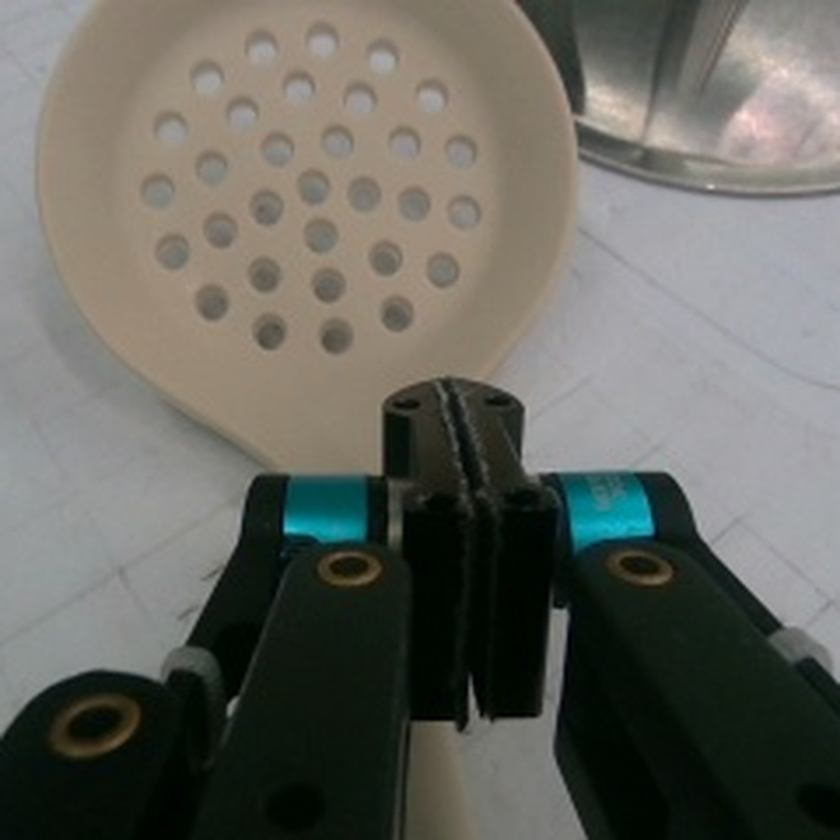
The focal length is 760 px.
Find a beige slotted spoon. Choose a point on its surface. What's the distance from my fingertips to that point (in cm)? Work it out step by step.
Where the fingertips would meet: pixel (427, 463), depth ≈ 11.2 cm
Beige slotted spoon: pixel (309, 152), depth ≈ 15.2 cm
Forward = object depth - fingertip depth = 15.2 - 11.2 = 4.0 cm
Right of the fingertips ≈ -2.0 cm
Down from the fingertips ≈ -6.0 cm
Distance = √(forward² + right² + down²) = √(4.0² + (-2.0)² + (-6.0)²) = 7.5 cm
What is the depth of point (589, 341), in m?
0.160
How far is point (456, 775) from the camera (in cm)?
10.6
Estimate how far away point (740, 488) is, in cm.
13.9
